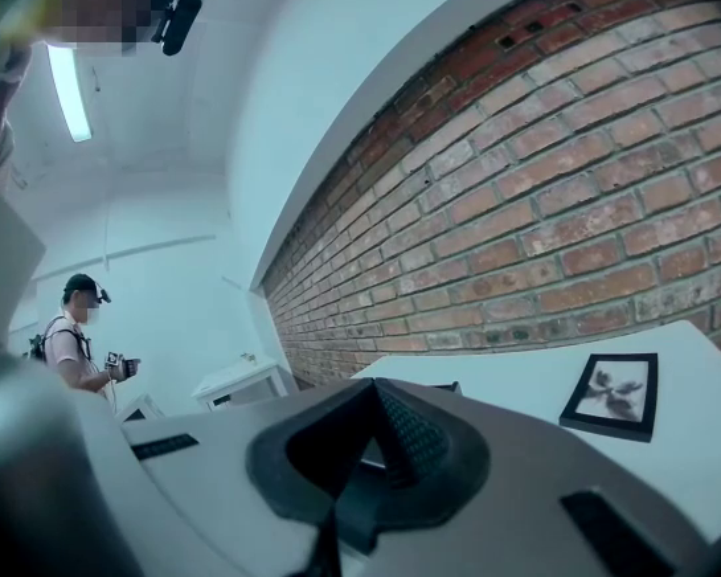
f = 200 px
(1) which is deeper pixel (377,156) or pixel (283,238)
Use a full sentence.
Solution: Looking at pixel (377,156) and pixel (283,238), the one further back is pixel (283,238).
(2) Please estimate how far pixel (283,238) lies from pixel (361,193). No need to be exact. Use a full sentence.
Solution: The estimated distance from pixel (361,193) to pixel (283,238) is 652 mm.
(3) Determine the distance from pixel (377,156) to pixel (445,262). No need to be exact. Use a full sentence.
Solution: The segment joining pixel (377,156) and pixel (445,262) has a length of 364 mm.
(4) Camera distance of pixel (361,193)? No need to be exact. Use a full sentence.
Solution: In this image, the depth of pixel (361,193) is roughly 603 mm.
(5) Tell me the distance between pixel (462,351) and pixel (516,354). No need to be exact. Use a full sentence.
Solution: The real-world distance between pixel (462,351) and pixel (516,354) is approximately 136 mm.
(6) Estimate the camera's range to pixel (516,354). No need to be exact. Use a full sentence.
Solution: In this image, the depth of pixel (516,354) is roughly 341 mm.
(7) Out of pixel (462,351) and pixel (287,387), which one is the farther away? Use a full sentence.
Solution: Between pixel (462,351) and pixel (287,387), the greater distance from the camera belongs to pixel (287,387).
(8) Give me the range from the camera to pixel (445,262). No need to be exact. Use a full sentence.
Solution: The estimated depth of pixel (445,262) from the camera is 442 mm.
